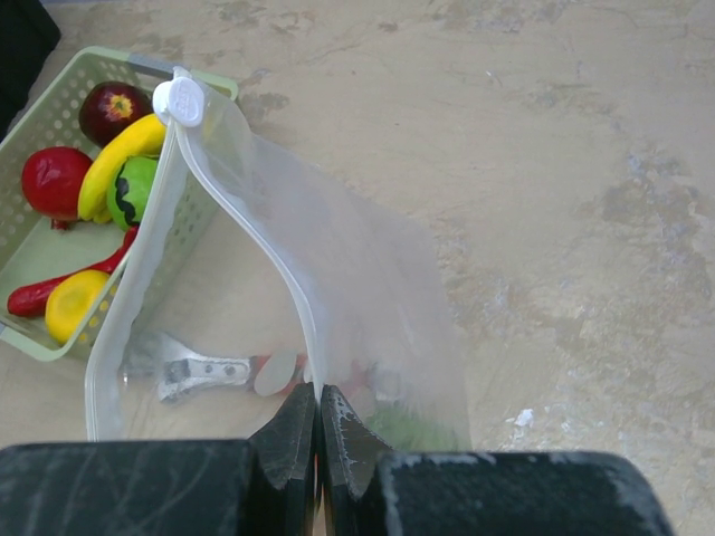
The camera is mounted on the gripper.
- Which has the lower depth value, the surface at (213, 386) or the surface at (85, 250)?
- the surface at (213, 386)
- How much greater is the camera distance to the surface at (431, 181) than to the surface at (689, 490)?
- 0.130 meters
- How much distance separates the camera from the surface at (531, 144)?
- 0.482 meters
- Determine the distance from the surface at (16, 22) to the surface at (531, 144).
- 0.613 meters
